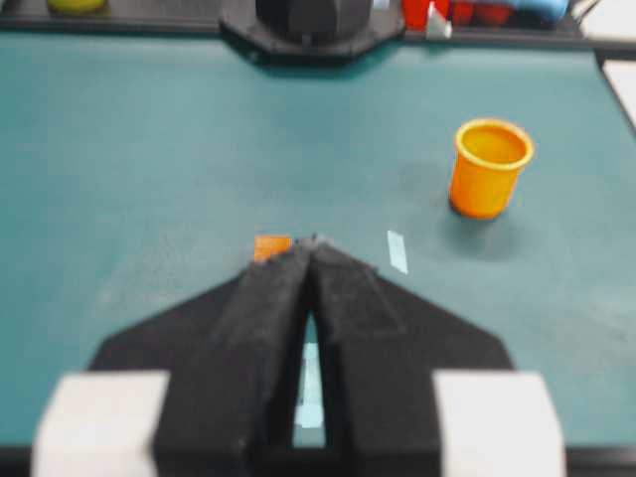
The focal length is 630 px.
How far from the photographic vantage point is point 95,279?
0.471m

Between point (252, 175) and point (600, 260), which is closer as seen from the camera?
point (600, 260)

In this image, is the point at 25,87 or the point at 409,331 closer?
the point at 409,331

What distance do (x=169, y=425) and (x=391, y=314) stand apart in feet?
0.145

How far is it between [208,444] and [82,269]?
43.2 cm

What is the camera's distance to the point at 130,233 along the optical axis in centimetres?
50.4

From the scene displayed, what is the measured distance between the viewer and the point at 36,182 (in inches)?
21.26

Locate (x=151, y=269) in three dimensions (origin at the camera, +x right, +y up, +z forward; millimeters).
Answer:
(-118, -27, 479)

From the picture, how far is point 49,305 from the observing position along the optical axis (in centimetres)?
45.5

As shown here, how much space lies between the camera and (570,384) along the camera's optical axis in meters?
0.420

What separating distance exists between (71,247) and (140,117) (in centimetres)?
16.8

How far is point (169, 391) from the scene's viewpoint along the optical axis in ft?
0.272

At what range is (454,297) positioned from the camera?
0.468 m

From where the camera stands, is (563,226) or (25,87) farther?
(25,87)

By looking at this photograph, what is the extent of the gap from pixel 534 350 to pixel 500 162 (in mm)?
170

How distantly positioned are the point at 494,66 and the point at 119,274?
1.477ft

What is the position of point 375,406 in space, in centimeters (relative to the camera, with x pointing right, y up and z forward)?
(0.9, -2.4, 8.8)

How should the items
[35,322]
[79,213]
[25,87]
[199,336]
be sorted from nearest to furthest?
[199,336]
[35,322]
[79,213]
[25,87]

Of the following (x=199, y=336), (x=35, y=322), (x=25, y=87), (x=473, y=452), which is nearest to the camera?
(x=473, y=452)

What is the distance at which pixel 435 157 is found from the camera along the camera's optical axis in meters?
0.575

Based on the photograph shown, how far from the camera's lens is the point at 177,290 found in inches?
18.37

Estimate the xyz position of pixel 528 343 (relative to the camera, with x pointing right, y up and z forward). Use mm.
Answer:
(155, -76, 442)

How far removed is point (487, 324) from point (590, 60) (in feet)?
1.295
